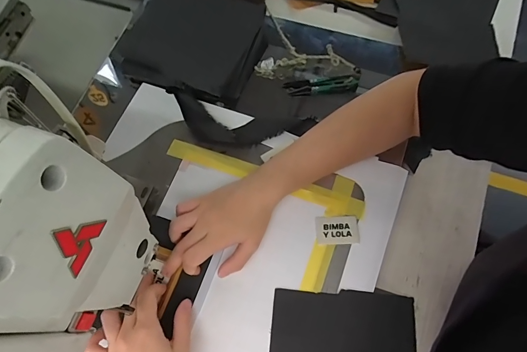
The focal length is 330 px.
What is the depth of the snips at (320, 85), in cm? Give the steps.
Edges: (283, 88), (358, 83)
Real size: about 10.6 cm
Size in the image = sqrt((358 - 283)^2 + (88 - 83)^2) = 75 px
Depth = focal length * real size / size in the image = 330 * 10.6 / 75 = 46.6 cm
